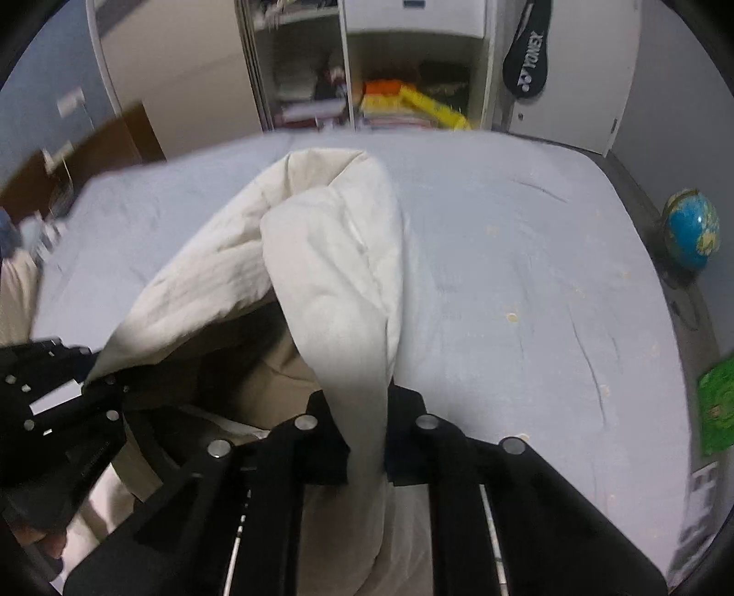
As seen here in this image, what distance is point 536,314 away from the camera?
245 mm

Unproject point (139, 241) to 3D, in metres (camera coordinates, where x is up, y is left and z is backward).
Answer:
(0.102, 0.405, -0.377)

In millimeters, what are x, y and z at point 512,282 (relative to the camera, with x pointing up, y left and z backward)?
(17, -153, -268)

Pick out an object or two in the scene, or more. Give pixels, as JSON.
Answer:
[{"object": "globe", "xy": [691, 229]}, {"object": "green pack", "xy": [718, 404]}]

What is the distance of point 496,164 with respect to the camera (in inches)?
14.74

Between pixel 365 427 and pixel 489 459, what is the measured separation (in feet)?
0.13

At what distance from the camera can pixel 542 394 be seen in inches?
8.00

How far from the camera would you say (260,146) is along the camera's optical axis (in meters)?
0.48

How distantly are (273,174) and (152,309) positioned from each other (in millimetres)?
139

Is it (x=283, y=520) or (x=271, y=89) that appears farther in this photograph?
(x=271, y=89)

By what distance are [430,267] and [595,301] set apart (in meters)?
0.20

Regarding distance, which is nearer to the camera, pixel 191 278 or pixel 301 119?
pixel 191 278

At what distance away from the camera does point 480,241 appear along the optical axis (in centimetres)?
29.9

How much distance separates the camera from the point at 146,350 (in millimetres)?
137

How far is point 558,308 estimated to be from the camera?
24.6cm

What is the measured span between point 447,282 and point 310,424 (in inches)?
8.98

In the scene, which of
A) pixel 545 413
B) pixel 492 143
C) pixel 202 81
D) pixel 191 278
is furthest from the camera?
pixel 202 81

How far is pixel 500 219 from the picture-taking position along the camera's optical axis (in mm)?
316
